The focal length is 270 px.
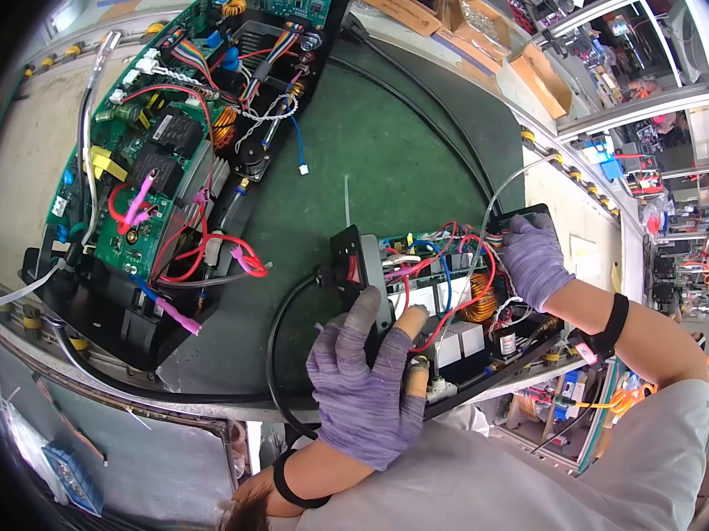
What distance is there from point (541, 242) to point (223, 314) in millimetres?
396

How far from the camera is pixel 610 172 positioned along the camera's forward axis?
2.319 feet

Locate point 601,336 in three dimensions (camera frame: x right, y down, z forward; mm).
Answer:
(279, 83, 206)

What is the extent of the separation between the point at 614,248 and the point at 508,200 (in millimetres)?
1107

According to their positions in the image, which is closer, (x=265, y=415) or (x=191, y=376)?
(x=191, y=376)

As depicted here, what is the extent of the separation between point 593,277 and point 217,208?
1.16 meters

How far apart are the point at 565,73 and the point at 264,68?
1329 millimetres

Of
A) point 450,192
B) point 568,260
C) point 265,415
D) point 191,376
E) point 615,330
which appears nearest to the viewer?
point 615,330

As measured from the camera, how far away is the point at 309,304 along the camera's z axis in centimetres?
31.6

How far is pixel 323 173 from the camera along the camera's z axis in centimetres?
32.8

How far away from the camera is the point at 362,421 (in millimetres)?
192

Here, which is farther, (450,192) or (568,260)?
(568,260)

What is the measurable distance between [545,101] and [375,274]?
0.74 metres

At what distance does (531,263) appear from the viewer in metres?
0.28

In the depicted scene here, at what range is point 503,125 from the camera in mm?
451

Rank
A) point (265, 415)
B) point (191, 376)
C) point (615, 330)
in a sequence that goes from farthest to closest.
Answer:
1. point (265, 415)
2. point (191, 376)
3. point (615, 330)

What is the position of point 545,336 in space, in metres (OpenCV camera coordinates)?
(0.272, 0.103, 0.312)

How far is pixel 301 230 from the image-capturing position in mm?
322

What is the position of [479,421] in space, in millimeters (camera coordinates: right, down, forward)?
(234, 304, 422)

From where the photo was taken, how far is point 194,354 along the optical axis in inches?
10.82

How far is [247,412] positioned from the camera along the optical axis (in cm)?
29.9

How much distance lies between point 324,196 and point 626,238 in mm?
1467

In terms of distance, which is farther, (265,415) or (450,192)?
(450,192)
